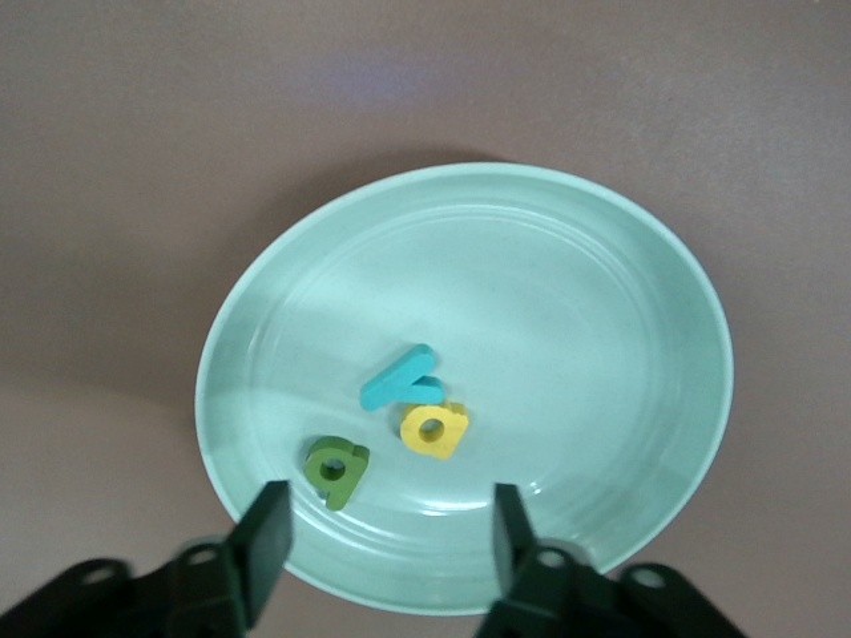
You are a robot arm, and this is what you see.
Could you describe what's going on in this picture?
A pale green plate sits on a plain brownish surface, holding three small letter-shaped pieces in blue, yellow and green. Two black gripper fingers reach in from the bottom edge of the view.

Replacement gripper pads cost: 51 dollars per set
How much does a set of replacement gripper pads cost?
51 dollars

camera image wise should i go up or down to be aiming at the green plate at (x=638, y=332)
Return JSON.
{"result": "up"}

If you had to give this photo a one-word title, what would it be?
Letters

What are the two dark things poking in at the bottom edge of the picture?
Black gripper fingers

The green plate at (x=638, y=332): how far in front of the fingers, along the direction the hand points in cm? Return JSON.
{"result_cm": 4.2}

